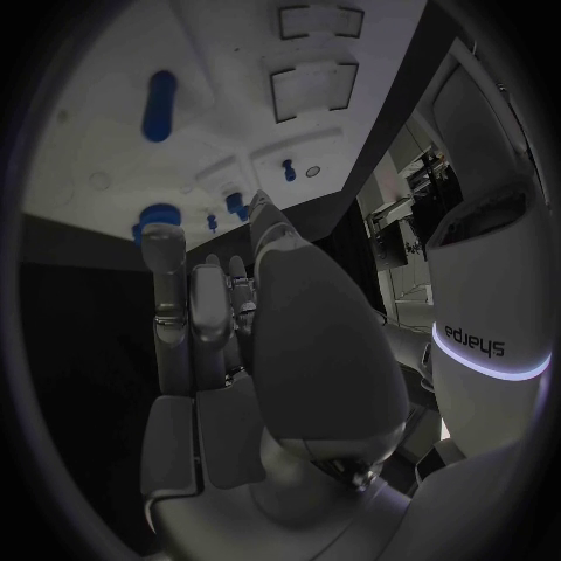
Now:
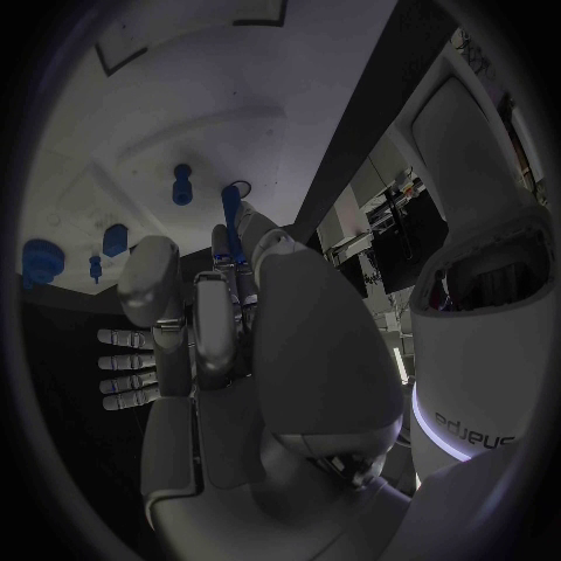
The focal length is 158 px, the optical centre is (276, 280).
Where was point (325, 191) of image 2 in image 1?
[364, 167]
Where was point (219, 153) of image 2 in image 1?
[306, 153]
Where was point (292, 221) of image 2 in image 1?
[340, 188]
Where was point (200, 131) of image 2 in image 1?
[300, 143]
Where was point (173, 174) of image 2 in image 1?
[282, 165]
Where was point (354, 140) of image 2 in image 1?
[382, 135]
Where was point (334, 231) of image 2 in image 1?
[374, 198]
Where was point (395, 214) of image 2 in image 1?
[433, 180]
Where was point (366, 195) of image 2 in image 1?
[404, 161]
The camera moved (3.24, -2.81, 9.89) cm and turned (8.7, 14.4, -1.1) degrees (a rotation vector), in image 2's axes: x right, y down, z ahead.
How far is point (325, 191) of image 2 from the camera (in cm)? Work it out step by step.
Same point in image 1: (364, 167)
Lens distortion: too large to triangulate
Estimated depth ≈ 19.2 cm
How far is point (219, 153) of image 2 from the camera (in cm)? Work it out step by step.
Same point in image 1: (306, 153)
Lens distortion: too large to triangulate
Estimated depth ≈ 8.8 cm
